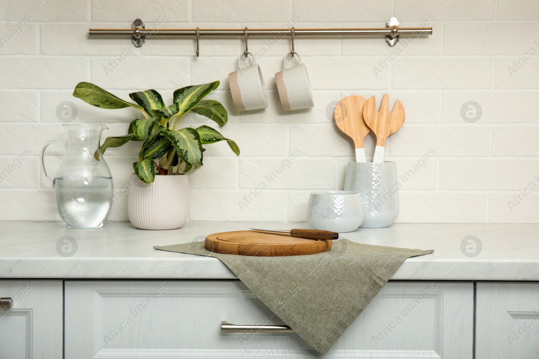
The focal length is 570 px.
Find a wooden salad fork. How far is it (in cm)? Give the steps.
Pixel: (382, 122)
Endpoints: (379, 161), (386, 94)
Size in the image = √((386 - 379)² + (161 - 94)²) = 67 px
Real size ≈ 17.3 cm
Depth = focal length × real size / size in the image = 570 × 17.3 / 67 = 147.2 cm
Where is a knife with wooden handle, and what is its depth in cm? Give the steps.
Pixel: (305, 234)
Endpoints: (249, 228), (337, 236)
Size in the image = √((337 - 249)² + (236 - 228)²) = 88 px
Real size ≈ 17.7 cm
Depth = focal length × real size / size in the image = 570 × 17.7 / 88 = 114.6 cm
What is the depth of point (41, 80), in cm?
146.9
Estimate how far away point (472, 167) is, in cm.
147.1
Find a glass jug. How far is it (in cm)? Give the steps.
Pixel: (82, 178)
Endpoints: (80, 124), (85, 227)
Size in the image = √((85 - 80)² + (227 - 124)²) = 103 px
Real size ≈ 24.2 cm
Depth = focal length × real size / size in the image = 570 × 24.2 / 103 = 133.9 cm
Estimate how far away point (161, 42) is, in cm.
146.9
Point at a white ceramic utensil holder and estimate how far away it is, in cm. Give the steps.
Pixel: (375, 191)
Endpoints: (365, 162), (387, 226)
Size in the image = √((387 - 365)² + (226 - 162)²) = 68 px
Real size ≈ 16.6 cm
Depth = focal length × real size / size in the image = 570 × 16.6 / 68 = 139.1 cm
